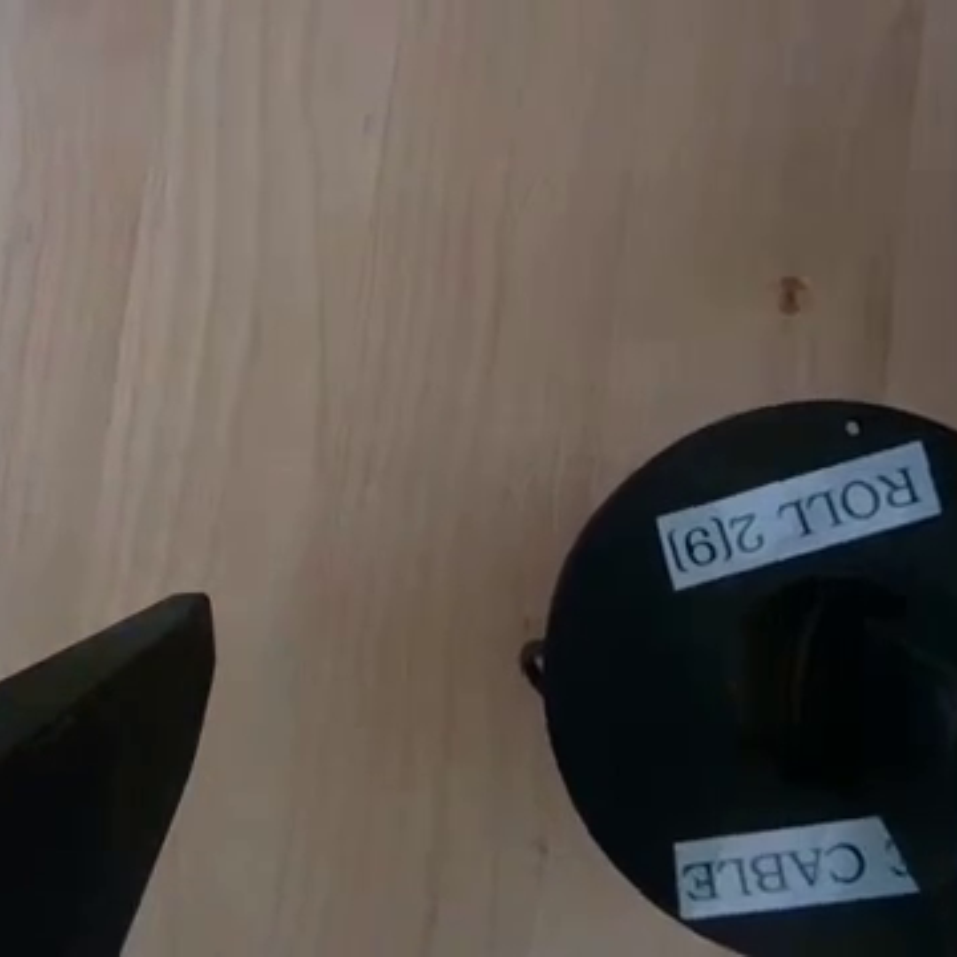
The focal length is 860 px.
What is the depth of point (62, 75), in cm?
16.1
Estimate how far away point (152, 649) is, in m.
0.09
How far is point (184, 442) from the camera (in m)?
0.15
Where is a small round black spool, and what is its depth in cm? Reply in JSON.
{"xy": [743, 705], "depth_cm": 10.1}
